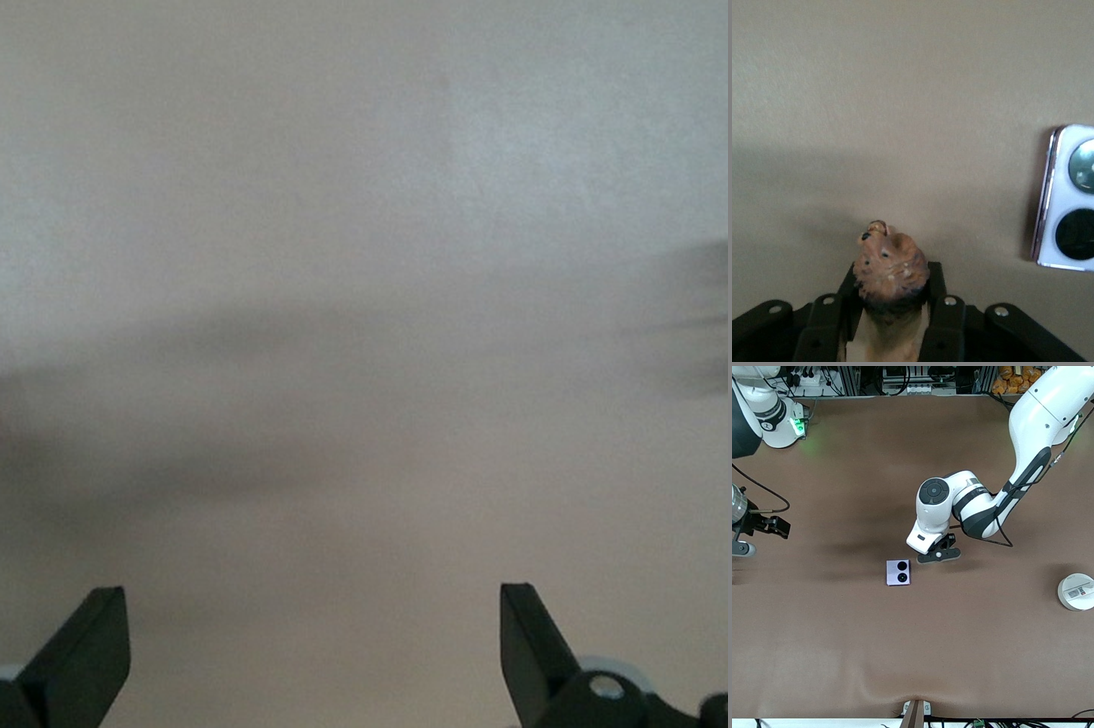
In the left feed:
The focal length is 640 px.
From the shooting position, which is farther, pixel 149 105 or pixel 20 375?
pixel 20 375

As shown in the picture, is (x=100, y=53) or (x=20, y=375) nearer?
(x=100, y=53)

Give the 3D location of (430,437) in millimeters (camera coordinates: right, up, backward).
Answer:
(46, -51, -442)

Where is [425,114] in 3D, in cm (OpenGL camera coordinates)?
(3.9, 15.8, -40.0)

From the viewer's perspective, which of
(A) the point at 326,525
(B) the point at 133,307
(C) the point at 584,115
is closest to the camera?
(C) the point at 584,115

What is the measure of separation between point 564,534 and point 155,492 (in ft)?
0.97

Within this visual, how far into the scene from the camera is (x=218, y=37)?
15.51 inches

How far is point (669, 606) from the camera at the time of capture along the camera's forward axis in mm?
462

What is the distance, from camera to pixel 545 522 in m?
0.45

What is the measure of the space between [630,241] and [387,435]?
0.20 m

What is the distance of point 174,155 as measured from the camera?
1.341ft

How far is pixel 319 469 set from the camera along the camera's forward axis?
449 mm

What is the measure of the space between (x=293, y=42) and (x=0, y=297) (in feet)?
0.85

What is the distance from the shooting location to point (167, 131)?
406mm

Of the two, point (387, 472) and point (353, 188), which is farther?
point (387, 472)

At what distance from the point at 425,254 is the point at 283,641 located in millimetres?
307

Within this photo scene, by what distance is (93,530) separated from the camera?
1.520 ft

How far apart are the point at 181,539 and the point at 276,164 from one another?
275mm

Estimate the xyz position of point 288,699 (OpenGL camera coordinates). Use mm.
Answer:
(-59, -261, -487)

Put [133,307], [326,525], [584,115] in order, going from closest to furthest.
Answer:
[584,115] < [133,307] < [326,525]

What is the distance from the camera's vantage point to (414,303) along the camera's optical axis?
0.42m

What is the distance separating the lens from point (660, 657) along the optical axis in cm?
47.1

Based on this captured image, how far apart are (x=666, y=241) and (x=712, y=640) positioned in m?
0.30
